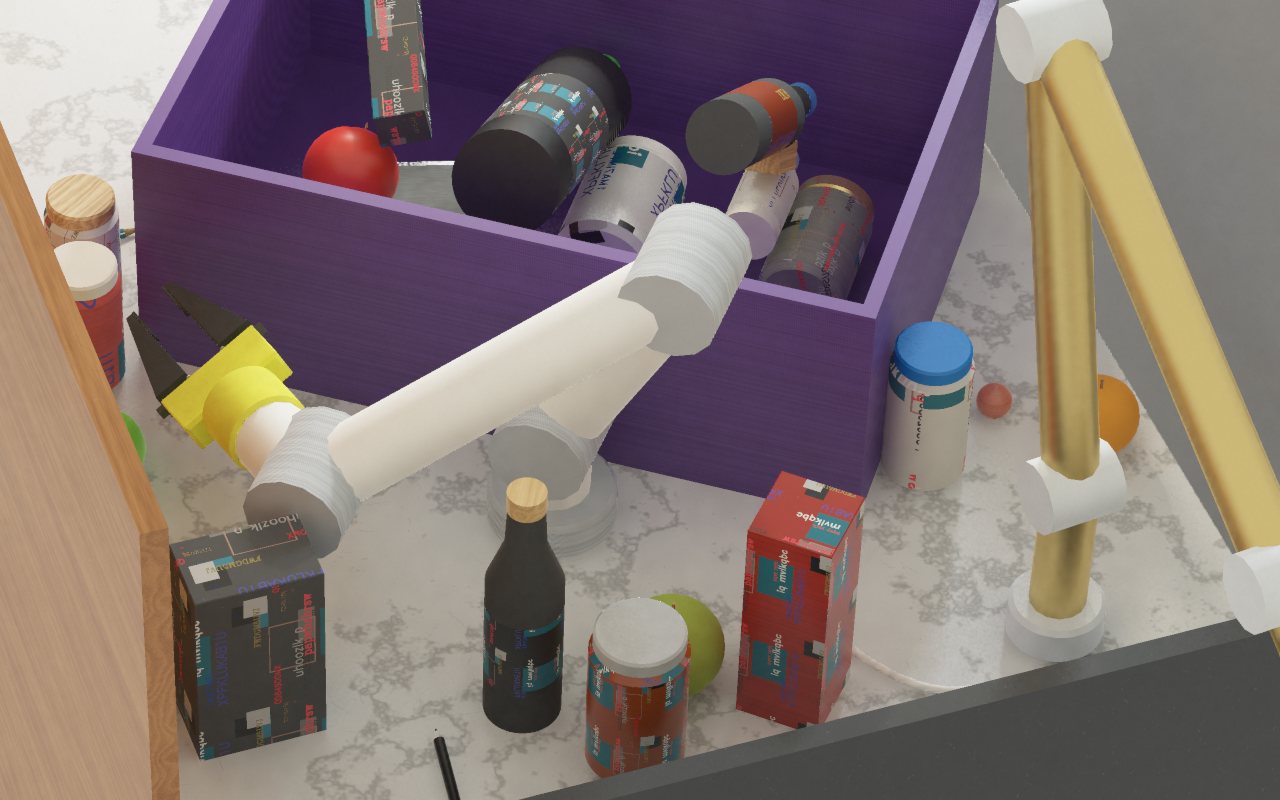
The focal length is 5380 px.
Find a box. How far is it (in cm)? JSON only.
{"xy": [799, 601], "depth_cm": 397.9}
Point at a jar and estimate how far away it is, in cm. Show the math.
Pixel: (822, 238)
Edge pixels: (785, 223), (863, 253)
Apparent size = sqrt((863 - 785)**2 + (253 - 223)**2) = 84 px
Real size ~ 6.9 cm
Depth = focal length * real size / apparent size = 5380 * 6.9 / 84 = 441.9 cm
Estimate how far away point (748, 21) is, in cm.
443.6
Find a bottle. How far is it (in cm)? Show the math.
Pixel: (763, 207)
Edge pixels: (736, 190), (788, 212)
Apparent size = sqrt((788 - 736)**2 + (212 - 190)**2) = 56 px
Real size ~ 4.5 cm
Depth = focal length * real size / apparent size = 5380 * 4.5 / 56 = 432.3 cm
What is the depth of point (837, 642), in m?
4.04
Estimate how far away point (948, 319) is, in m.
4.40
